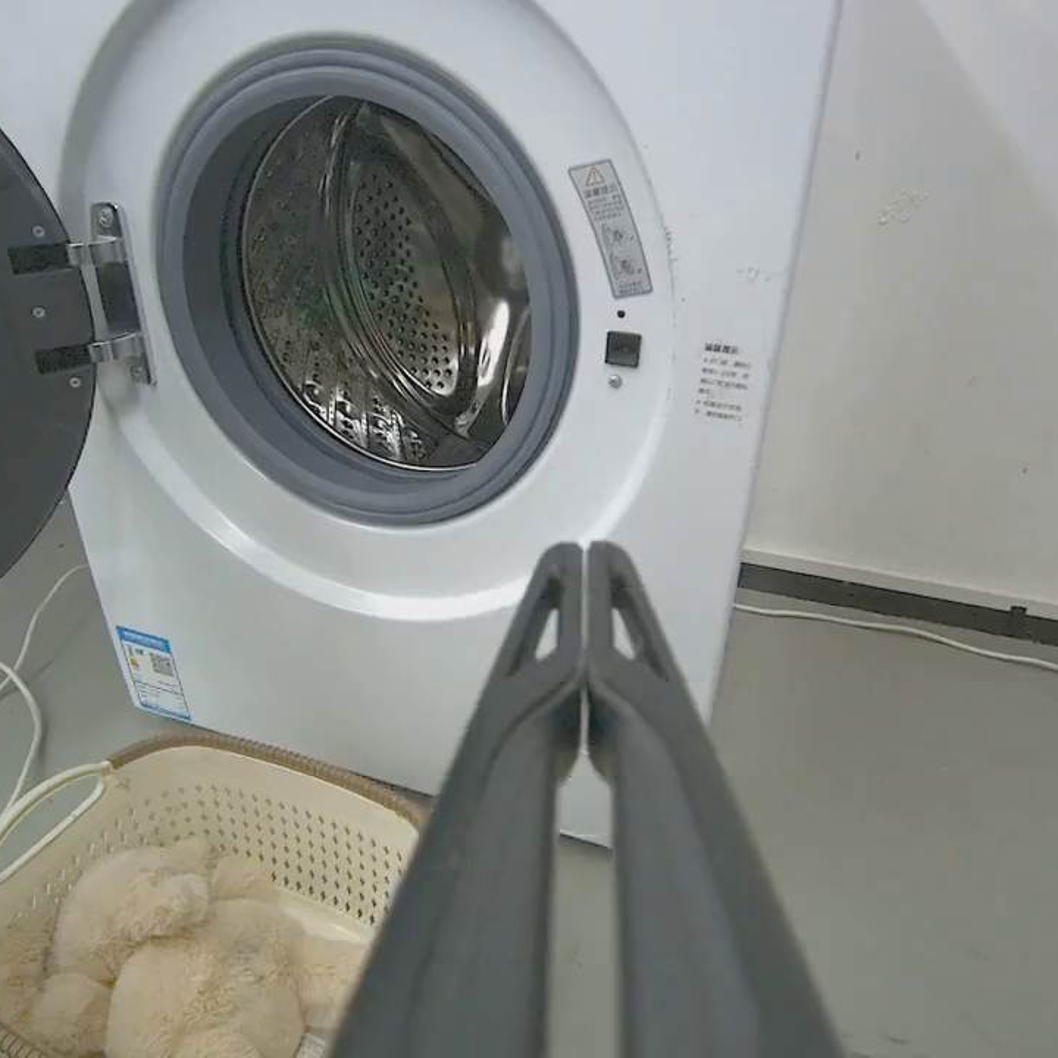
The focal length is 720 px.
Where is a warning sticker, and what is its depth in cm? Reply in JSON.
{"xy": [594, 178], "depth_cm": 42.9}
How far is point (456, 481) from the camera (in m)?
0.552
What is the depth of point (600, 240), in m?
0.445
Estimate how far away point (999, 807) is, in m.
0.754
